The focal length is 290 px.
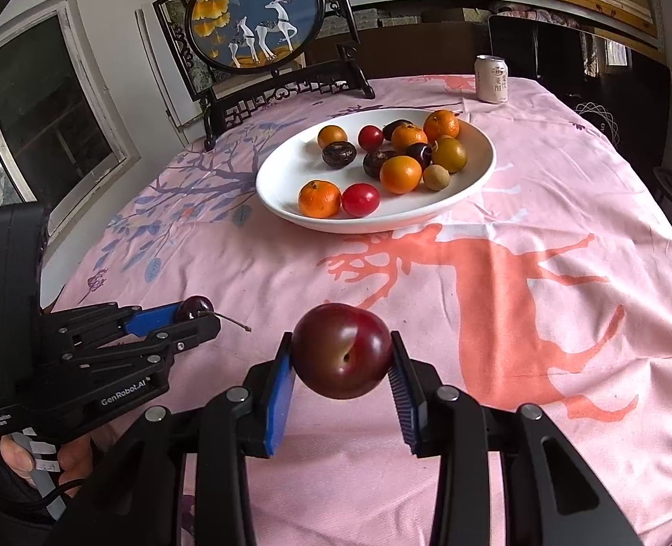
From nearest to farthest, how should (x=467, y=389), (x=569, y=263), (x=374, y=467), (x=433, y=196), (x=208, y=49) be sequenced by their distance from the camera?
(x=374, y=467)
(x=467, y=389)
(x=569, y=263)
(x=433, y=196)
(x=208, y=49)

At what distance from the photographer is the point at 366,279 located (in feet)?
0.703

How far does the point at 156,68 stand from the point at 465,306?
1.731m

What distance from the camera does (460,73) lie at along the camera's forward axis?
905 mm

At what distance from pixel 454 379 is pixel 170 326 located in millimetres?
173

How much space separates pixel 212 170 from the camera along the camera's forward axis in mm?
459

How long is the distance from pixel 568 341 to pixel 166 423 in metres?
0.208

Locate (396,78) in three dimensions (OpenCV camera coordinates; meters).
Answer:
(0.155, -0.510, 0.616)

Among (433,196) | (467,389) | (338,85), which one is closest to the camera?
(467,389)

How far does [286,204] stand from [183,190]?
282mm

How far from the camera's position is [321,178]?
31.4 centimetres

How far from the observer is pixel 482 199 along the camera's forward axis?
237 millimetres

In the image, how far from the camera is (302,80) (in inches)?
21.50

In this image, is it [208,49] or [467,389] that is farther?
[208,49]

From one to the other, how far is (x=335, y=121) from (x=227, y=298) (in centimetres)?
28.7

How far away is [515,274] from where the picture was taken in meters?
0.178

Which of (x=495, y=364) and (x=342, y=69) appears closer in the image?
(x=495, y=364)

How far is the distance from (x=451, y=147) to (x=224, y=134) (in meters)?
0.565

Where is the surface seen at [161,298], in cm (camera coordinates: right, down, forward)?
(-18.2, 2.7, 25.9)

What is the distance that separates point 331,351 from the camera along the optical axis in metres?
0.101

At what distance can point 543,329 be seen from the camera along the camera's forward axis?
146 millimetres

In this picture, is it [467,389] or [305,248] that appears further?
[305,248]

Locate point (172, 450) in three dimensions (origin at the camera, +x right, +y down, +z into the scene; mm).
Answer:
(-45, 48, 57)
